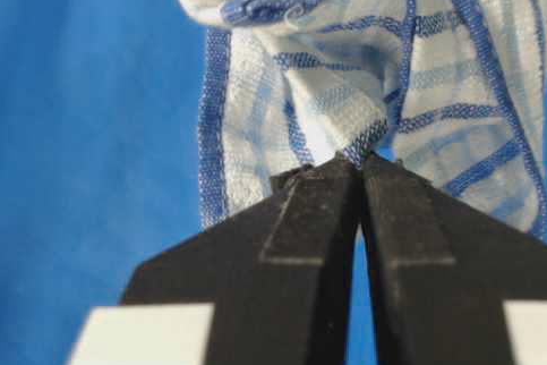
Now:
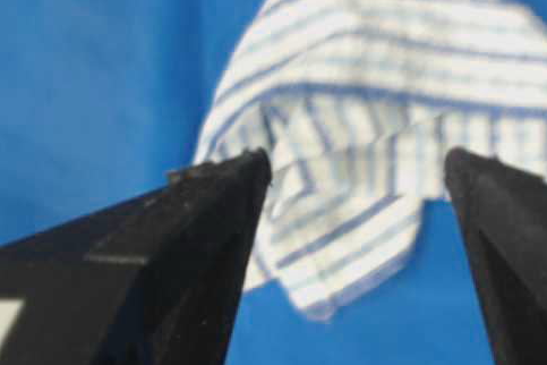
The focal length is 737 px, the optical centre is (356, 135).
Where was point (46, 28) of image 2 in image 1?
[104, 174]
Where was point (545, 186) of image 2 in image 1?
on the gripper
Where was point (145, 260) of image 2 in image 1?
on the gripper
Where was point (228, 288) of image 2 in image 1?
on the gripper
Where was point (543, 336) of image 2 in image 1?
on the gripper
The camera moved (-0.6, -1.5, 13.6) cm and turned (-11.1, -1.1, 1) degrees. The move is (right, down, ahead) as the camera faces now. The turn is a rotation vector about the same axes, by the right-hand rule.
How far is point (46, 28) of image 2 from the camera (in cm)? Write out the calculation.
Match in image 1: (104, 174)
Lens distortion: small
Without the rotation = (104, 174) rotated by (11.1, 1.1, -1) degrees = (117, 35)
Disparity in x = 117 − 46 = 71 px
Pixels from centre = 117 − 356 = -239 px
Depth = (focal length × move right − pixels from centre × move ahead) ÷ disparity = (737 × (-0.6) − (-239) × 13.6) ÷ 71 = (-442.2 − (-3250.4)) ÷ 71 = 2808.2 ÷ 71 = 39.6 cm
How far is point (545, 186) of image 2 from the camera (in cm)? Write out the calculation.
Match in image 1: it moves with the camera, so can't triangulate
Estimated depth ≈ 12.4 cm
